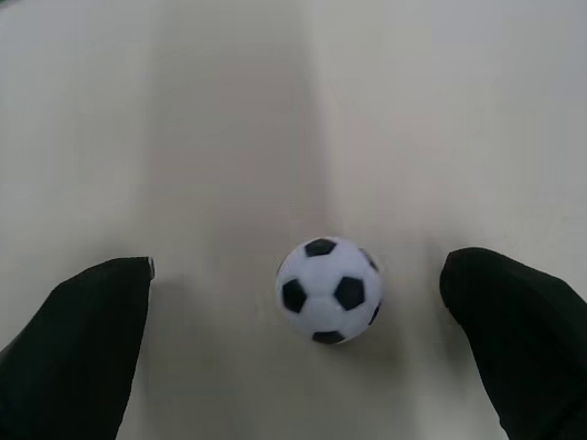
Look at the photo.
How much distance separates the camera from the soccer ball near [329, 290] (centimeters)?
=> 9 centimeters from the camera.
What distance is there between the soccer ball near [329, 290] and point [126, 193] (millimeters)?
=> 64 millimeters
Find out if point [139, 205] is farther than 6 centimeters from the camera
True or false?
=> true
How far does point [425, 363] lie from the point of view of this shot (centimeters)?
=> The camera is 9 centimeters from point [425, 363].
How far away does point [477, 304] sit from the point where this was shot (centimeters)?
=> Point [477, 304] sits about 8 centimeters away.
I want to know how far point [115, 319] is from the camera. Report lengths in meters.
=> 0.08 meters.
